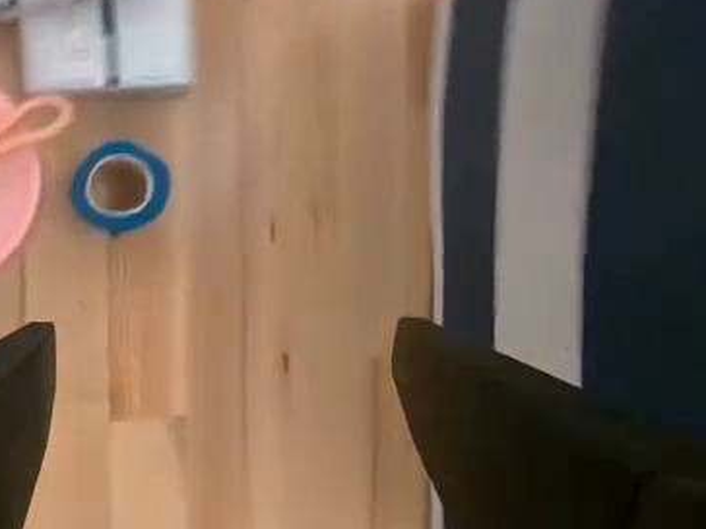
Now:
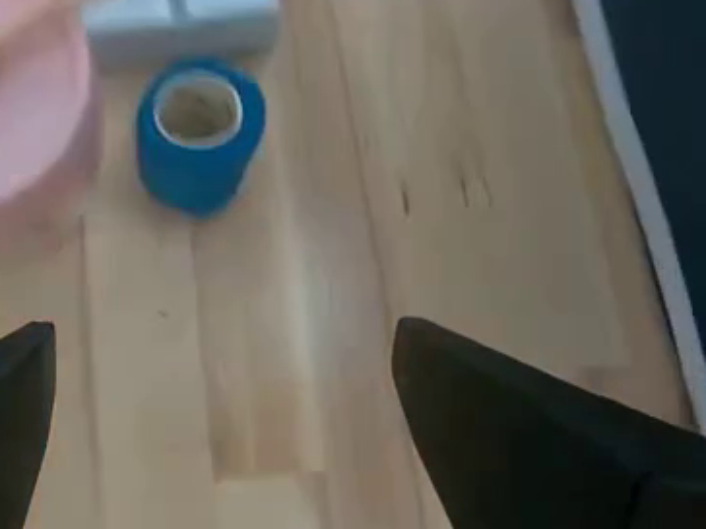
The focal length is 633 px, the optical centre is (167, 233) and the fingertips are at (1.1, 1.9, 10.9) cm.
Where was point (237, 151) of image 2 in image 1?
[146, 216]
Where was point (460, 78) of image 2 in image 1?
[331, 134]
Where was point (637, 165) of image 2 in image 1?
[437, 229]
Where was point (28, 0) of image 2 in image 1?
out of view
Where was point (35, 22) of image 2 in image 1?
[1, 149]
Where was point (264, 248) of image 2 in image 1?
[162, 260]
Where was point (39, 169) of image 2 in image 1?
[5, 253]
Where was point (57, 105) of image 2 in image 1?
[17, 202]
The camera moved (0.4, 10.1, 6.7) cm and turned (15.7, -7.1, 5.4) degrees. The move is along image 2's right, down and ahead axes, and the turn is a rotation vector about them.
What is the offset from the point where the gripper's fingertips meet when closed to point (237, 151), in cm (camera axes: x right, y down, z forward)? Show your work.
In image 1: (146, 216)
Lens distortion: small
With the camera's turn undone = (146, 216) rotated by (-15.7, 7.1, -5.4) degrees = (232, 391)
Shift in y = 391 − 151 = 240 px
Pixels from centre = 391 − 233 = 158 px
Depth = (focal length × move down − pixels from centre × move ahead) / shift = (633 × 10.1 − 158 × 6.7) / 240 = (6393.3 − 1058.6) / 240 = 5334.7 / 240 = 22.2 cm
Right of the camera = (x − centre x) × depth / focal length = (237 − 167) × 22.2 / 633 = 2.5 cm
Down from the camera = (y − centre y) × depth / focal length = (151 − 233) × 22.2 / 633 = -2.9 cm
Offset = (right, down, depth) − fingertips = (2.5, -2.9, 22.2) − (1.1, 1.9, 10.9) = (1.4, -4.8, 11.3) cm
Between the fingers? no
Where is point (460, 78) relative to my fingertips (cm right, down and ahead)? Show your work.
In image 1: (331, 134)
Lens distortion: small
With the camera's turn undone = (331, 134) rotated by (-15.7, 7.1, -5.4) degrees = (414, 289)
Shift in y = 289 − 78 = 211 px
Pixels from centre = 289 − 233 = 56 px
Depth = (focal length × move down − pixels from centre × move ahead) / shift = (633 × 10.1 − 56 × 6.7) / 211 = (6393.3 − 375.2) / 211 = 6018.1 / 211 = 28.5 cm
Right of the camera = (x − centre x) × depth / focal length = (460 − 167) × 28.5 / 633 = 13.2 cm
Down from the camera = (y − centre y) × depth / focal length = (78 − 233) × 28.5 / 633 = -7.0 cm
Offset = (right, down, depth) − fingertips = (13.2, -7.0, 28.5) − (1.1, 1.9, 10.9) = (12.1, -8.9, 17.6) cm
Between the fingers? no
